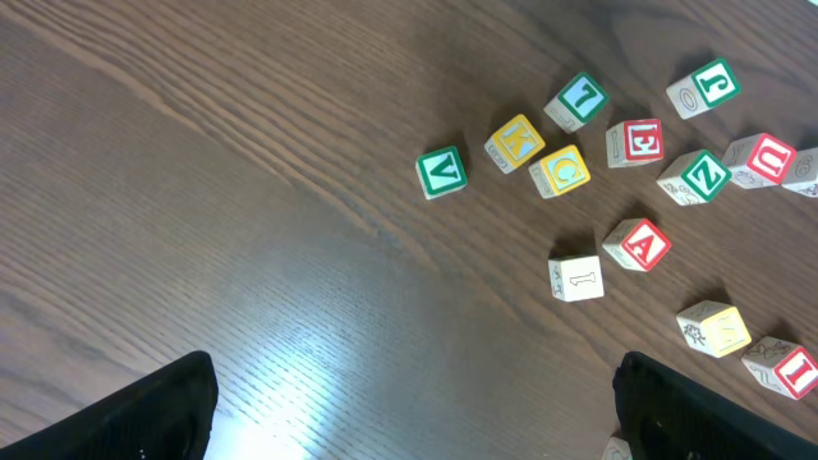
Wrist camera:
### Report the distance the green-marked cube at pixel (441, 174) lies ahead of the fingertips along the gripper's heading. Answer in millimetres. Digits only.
219

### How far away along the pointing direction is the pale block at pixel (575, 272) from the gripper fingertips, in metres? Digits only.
0.188

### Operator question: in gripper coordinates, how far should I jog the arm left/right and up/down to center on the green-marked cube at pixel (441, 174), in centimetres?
right 2.2; down 2.4

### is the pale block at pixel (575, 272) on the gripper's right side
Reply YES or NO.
YES

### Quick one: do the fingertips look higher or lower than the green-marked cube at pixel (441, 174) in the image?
lower

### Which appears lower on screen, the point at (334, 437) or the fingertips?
the point at (334, 437)

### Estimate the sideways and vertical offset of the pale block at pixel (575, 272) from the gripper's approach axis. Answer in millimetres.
right 120; down 89

